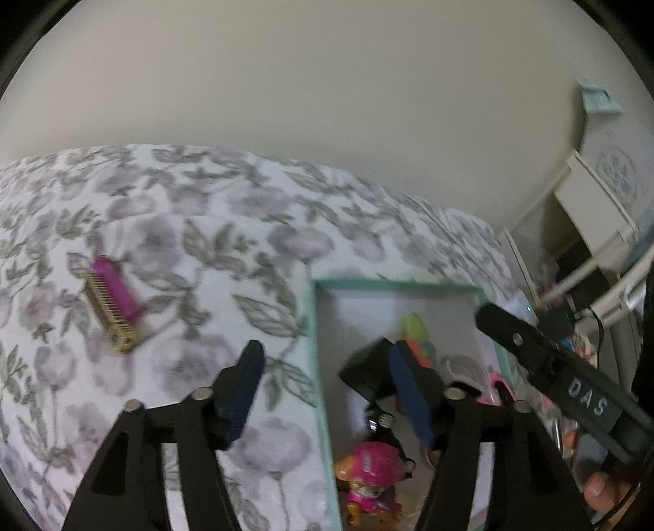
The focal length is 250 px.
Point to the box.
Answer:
(317, 327)

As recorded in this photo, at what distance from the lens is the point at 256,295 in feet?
0.720

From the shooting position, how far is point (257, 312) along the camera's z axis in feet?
0.693

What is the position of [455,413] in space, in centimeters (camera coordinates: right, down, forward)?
(4.1, 4.2, 6.3)

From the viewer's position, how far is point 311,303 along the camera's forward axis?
198mm

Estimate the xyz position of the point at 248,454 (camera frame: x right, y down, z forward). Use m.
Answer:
(-0.058, 0.129, 0.148)

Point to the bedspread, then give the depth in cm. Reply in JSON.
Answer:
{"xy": [172, 213], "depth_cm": 23.3}

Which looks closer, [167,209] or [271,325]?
[271,325]

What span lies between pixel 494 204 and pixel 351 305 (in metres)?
0.425

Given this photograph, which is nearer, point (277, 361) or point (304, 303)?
point (277, 361)

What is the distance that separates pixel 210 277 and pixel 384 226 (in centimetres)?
22.4

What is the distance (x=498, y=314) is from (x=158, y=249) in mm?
286

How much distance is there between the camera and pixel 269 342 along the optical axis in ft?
0.660

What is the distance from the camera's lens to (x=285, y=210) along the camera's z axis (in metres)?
0.282

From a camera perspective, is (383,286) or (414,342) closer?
(414,342)

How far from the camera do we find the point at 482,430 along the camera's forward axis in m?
0.059

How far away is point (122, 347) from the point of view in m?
0.144

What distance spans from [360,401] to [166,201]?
0.293 metres

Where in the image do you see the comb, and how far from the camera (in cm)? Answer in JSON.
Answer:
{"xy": [113, 304], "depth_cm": 15.4}

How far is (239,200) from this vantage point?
269mm
